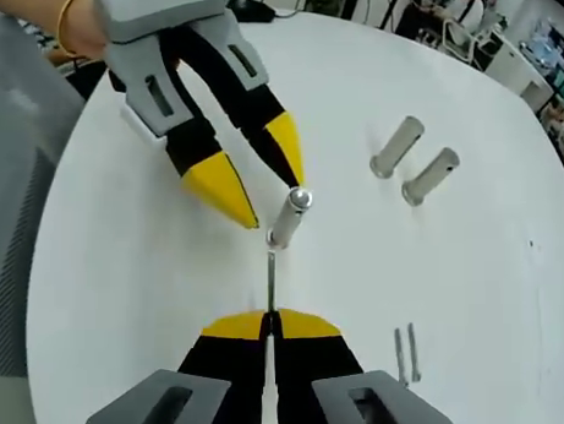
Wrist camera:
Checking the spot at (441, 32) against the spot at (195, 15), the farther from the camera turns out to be the spot at (441, 32).
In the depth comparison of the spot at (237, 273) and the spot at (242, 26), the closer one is the spot at (237, 273).
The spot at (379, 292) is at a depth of 0.184 m.
